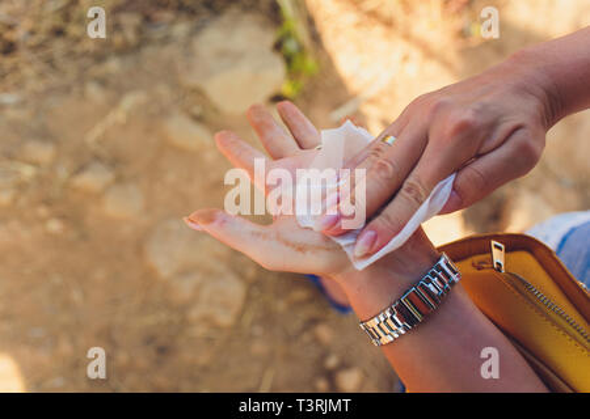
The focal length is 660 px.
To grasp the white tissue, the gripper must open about 120 mm.
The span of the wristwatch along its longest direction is 74 mm.
